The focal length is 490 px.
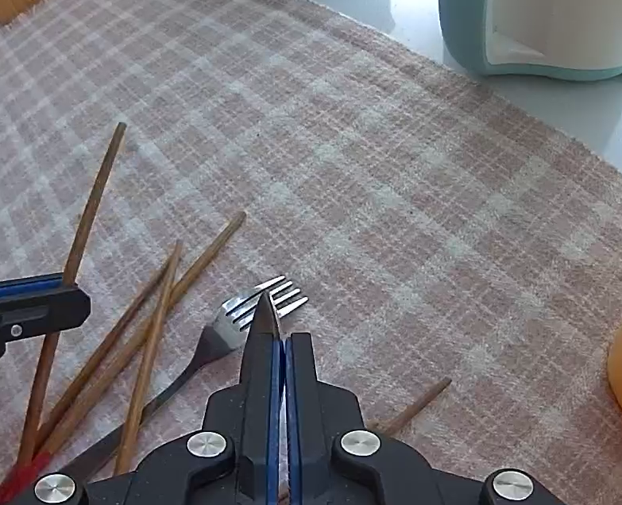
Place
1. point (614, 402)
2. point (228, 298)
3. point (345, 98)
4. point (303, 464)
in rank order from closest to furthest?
1. point (303, 464)
2. point (614, 402)
3. point (228, 298)
4. point (345, 98)

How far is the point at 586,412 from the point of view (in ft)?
0.63

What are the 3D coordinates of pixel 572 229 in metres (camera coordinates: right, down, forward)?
(0.141, -0.011, 0.237)

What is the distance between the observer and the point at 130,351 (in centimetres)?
24.6

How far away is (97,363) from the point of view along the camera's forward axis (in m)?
0.24

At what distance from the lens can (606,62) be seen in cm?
26.4

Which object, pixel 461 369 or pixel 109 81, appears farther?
pixel 109 81

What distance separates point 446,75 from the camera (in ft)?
1.01

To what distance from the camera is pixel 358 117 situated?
300 millimetres

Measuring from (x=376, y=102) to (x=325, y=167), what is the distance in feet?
0.20

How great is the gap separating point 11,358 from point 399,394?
225 mm

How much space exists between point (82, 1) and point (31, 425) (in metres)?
0.47

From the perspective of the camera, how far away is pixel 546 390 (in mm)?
202

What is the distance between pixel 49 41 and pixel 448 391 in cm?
49.6

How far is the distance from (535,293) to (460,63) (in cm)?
15.2

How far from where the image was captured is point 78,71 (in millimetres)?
387

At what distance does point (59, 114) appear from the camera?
1.179 feet

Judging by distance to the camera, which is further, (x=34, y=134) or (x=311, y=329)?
(x=34, y=134)

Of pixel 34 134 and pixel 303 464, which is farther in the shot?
pixel 34 134

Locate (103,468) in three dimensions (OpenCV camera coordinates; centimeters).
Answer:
(-10.3, 11.2, 21.5)

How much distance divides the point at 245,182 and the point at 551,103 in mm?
206

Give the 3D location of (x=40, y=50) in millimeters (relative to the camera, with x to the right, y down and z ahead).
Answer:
(-283, -210, 425)

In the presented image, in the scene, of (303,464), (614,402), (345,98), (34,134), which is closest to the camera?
(303,464)
